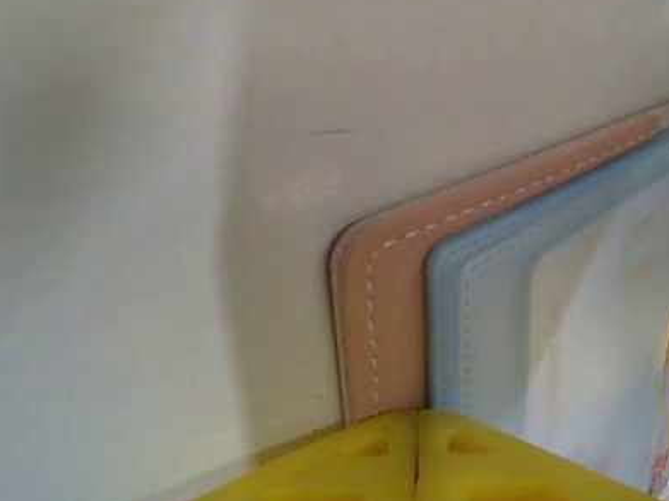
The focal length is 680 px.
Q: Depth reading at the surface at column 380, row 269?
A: approx. 0.078 m
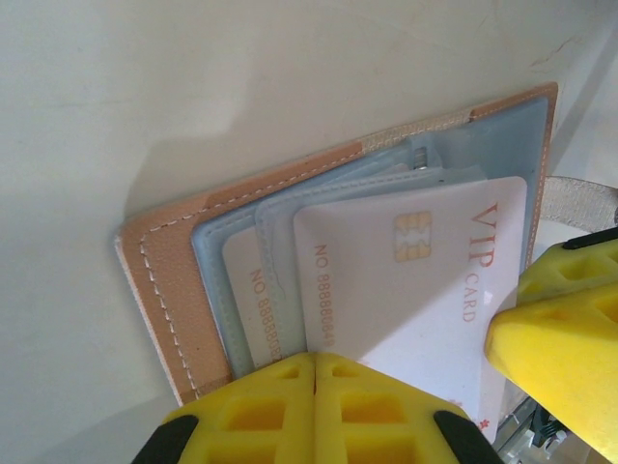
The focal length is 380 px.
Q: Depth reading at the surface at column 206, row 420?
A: approx. 0.062 m
